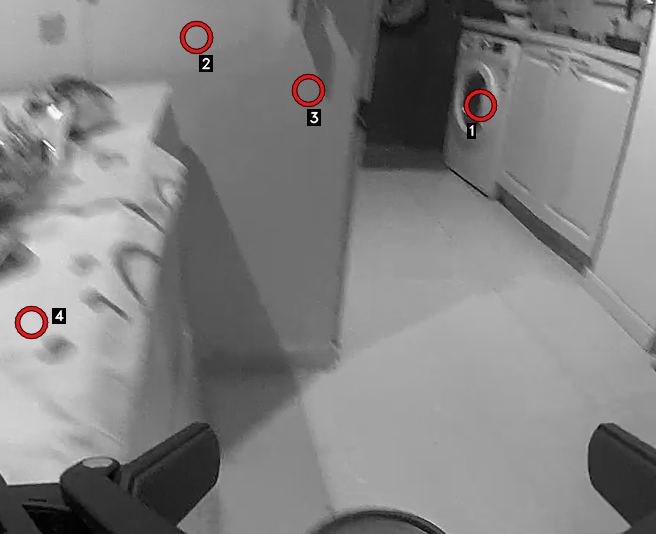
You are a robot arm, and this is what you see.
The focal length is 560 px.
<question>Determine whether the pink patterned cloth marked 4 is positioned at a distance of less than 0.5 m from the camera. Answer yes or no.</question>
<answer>Yes.</answer>
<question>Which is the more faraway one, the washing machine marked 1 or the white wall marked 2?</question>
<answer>The washing machine.</answer>
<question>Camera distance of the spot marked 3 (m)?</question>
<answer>1.16 m.</answer>
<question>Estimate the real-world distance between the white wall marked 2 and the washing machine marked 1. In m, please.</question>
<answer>2.06 m.</answer>
